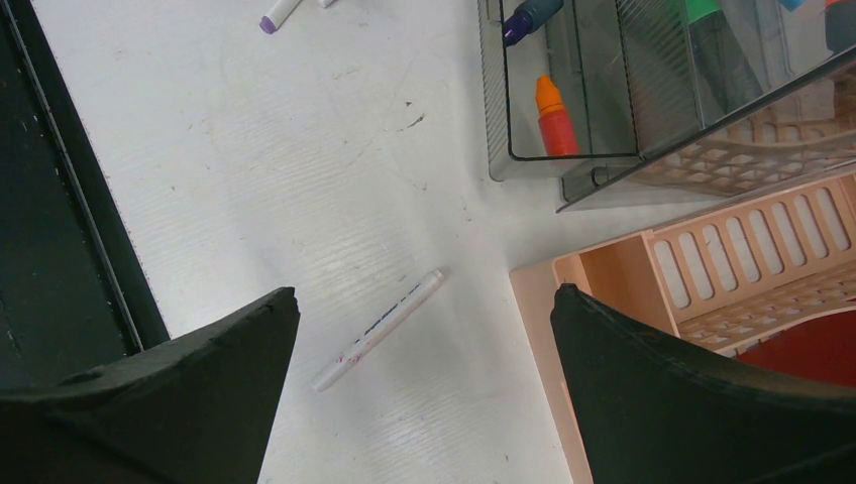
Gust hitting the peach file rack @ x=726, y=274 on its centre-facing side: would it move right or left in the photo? right
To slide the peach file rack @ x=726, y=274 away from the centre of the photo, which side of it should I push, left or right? left
